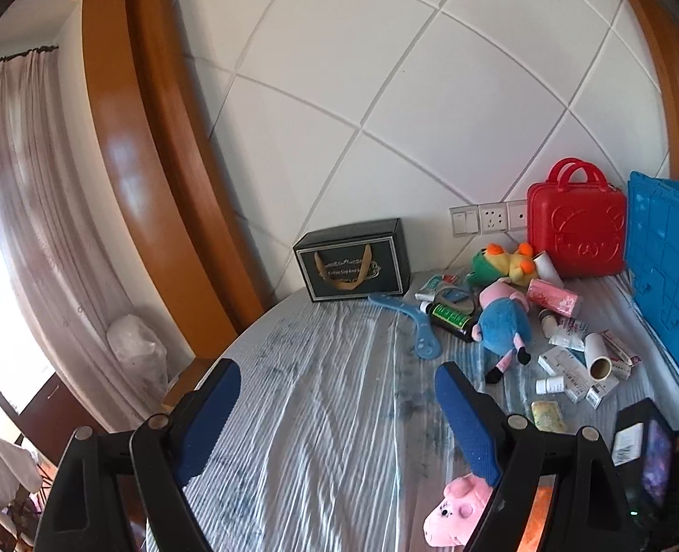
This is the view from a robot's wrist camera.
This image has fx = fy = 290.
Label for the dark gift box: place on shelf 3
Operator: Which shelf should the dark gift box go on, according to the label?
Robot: Shelf 3
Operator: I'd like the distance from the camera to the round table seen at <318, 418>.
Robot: 46.0 cm
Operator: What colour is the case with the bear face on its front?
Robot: Red
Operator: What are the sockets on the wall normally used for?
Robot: Plugging in electrical devices
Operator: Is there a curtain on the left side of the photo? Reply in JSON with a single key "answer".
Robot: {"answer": "yes"}
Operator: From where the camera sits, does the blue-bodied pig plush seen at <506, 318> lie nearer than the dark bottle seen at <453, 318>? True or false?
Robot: true
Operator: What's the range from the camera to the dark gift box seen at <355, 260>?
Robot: 71.7 cm
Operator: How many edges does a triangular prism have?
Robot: Nine edges
